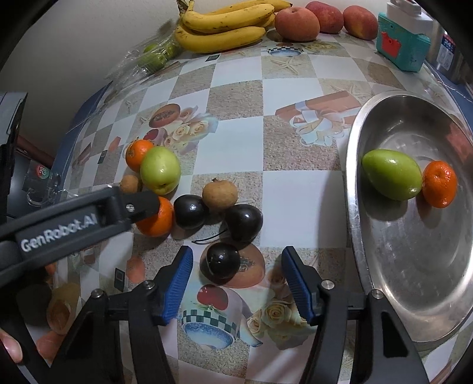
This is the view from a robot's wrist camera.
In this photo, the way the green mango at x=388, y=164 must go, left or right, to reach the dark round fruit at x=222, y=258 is left.
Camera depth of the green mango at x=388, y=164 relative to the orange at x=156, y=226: closer.
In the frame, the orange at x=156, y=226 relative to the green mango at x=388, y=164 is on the left.
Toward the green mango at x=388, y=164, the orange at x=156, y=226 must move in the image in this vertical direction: up.
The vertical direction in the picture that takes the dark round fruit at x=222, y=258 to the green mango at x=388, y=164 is up.
